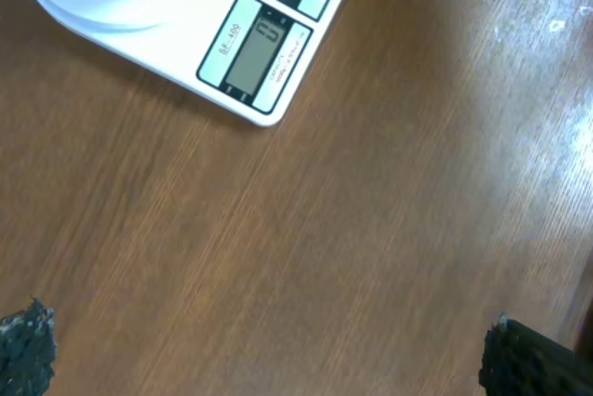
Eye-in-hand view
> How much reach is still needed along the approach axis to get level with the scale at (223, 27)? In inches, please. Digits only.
9.7
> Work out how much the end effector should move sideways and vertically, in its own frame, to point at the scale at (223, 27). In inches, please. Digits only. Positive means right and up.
[-1.4, 1.0]
